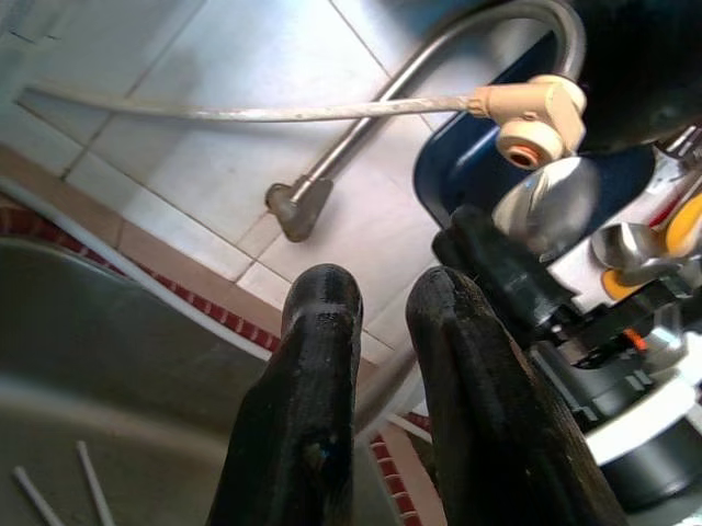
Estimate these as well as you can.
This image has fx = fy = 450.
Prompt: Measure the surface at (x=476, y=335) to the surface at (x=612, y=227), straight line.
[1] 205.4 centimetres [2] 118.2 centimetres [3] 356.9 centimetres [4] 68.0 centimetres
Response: 4

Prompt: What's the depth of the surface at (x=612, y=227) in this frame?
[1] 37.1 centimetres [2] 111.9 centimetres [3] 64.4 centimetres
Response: 3

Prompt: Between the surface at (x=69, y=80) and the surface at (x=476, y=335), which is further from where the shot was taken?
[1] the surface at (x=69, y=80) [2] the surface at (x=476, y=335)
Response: 1

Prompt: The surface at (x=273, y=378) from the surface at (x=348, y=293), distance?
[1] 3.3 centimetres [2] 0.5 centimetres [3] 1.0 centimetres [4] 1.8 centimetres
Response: 1

